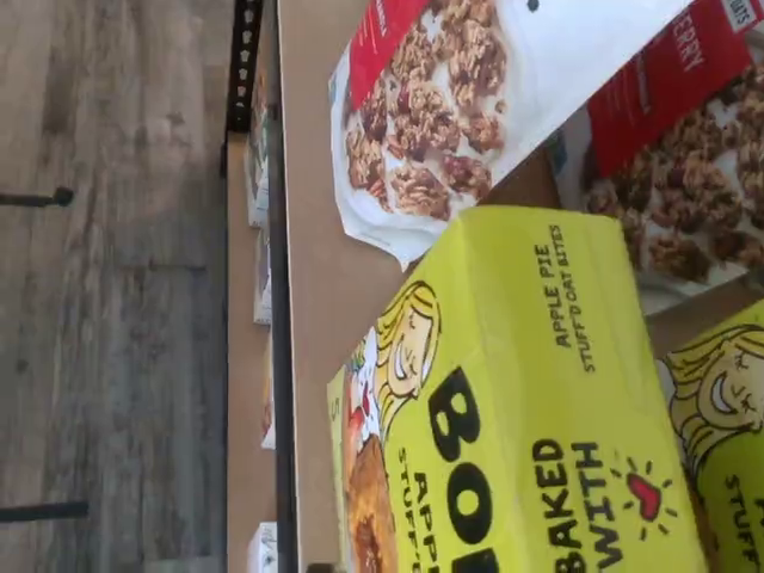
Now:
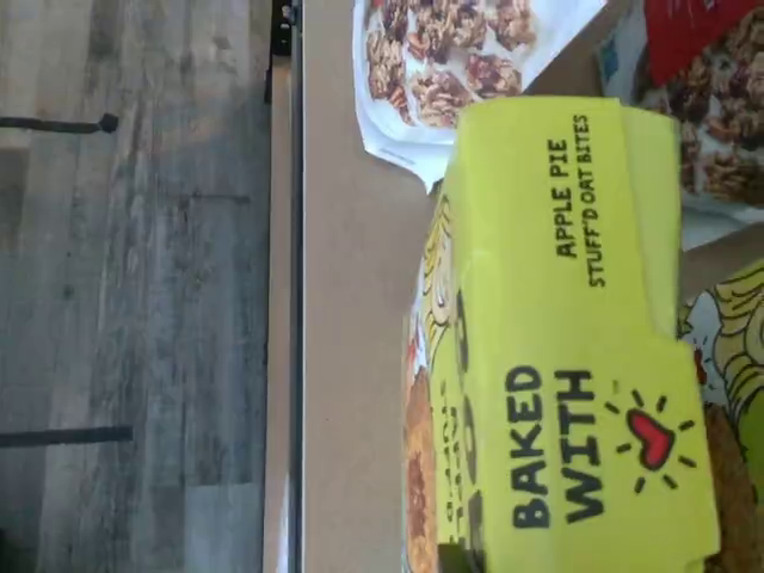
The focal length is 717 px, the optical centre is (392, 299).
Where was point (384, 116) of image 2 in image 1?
[364, 204]
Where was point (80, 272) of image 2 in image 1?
[33, 346]
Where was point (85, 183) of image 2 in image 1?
[39, 256]
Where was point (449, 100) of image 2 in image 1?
[425, 192]
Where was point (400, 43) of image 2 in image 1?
[380, 143]
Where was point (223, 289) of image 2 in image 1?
[180, 359]
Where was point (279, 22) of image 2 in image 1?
[235, 101]
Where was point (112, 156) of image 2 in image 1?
[67, 229]
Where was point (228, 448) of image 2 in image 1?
[187, 521]
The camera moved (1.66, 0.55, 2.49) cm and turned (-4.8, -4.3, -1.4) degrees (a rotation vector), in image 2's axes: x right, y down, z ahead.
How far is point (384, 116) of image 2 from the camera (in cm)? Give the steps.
Match in image 1: (364, 204)
Lens distortion: small
With the camera's turn undone = (364, 204) rotated by (4.8, 4.3, 1.4) degrees = (421, 142)
Parallax in x = 421 - 384 = 37 px
Pixels from centre = 421 - 392 = 29 px
Depth = (focal length * move right - pixels from centre * move ahead) / parallax = (717 * 1.66 - 29 * 2.49) / 37 = (1190.22 - 72.21) / 37 = 1118.01 / 37 = 30.2 cm
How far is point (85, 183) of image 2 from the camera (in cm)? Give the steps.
Match in image 1: (39, 256)
Lens distortion: small
With the camera's turn undone = (39, 256) rotated by (4.8, 4.3, 1.4) degrees = (103, 190)
Parallax in x = 103 - 85 = 18 px
Pixels from centre = 103 - 392 = -289 px
Depth = (focal length * move right - pixels from centre * move ahead) / parallax = (717 * 1.66 - (-289) * 2.49) / 18 = (1190.22 - (-719.61)) / 18 = 1909.83 / 18 = 106.1 cm
